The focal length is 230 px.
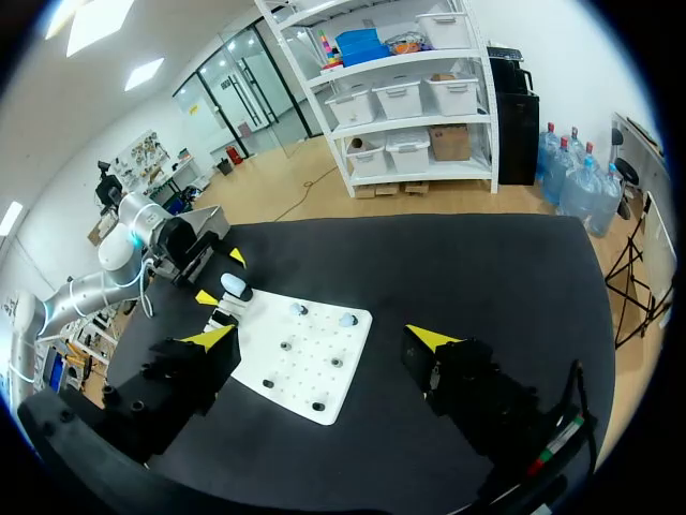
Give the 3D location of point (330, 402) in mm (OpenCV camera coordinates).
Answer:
(2, 179, 223)

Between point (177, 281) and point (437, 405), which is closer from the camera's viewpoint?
point (437, 405)

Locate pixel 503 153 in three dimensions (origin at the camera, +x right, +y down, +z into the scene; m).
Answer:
(1.191, -0.659, 1.105)

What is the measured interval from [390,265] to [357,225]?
0.388 ft

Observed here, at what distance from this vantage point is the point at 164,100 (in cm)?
285.1

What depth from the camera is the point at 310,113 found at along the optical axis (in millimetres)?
3115

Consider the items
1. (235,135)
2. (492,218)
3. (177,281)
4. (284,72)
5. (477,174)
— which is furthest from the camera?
(235,135)

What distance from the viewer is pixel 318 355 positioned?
27.2 centimetres

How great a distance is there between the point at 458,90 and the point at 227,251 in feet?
4.40

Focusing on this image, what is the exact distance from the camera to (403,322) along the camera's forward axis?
26.7 centimetres

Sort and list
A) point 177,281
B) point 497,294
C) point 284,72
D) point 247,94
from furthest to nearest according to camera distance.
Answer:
1. point 247,94
2. point 284,72
3. point 177,281
4. point 497,294

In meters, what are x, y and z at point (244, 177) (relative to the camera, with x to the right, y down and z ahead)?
(-1.331, -1.151, 3.293)

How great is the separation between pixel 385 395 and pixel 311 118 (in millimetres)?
3755

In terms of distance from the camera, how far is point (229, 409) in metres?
0.26

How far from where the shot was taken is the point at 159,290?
57.0 centimetres

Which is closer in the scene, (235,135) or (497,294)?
(497,294)

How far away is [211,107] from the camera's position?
3.25m

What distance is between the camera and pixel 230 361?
88 millimetres

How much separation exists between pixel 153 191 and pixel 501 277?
14.409ft

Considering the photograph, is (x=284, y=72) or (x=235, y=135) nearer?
(x=284, y=72)

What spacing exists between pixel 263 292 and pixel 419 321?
0.866ft

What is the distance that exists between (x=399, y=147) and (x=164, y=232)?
1.44 metres

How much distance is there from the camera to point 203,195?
363.7cm
